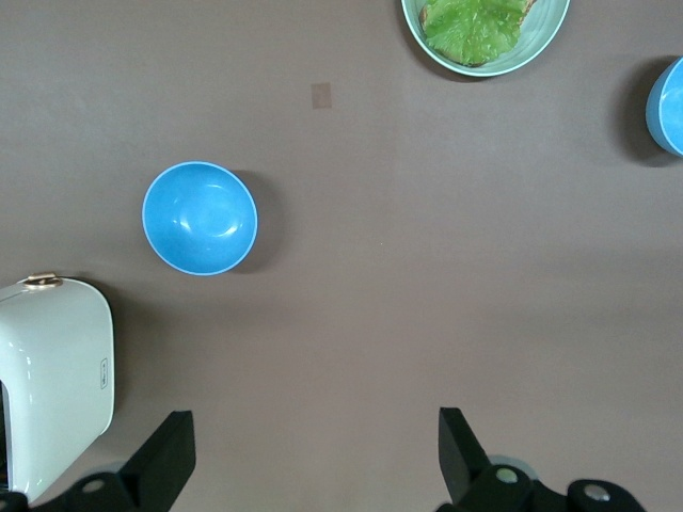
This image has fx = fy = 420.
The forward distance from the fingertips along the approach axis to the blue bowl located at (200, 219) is 37.1 cm.
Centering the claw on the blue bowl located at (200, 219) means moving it 17.5 cm left and 8.3 cm up.
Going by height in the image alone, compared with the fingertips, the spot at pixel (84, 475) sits lower.
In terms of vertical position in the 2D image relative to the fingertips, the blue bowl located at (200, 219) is further up.
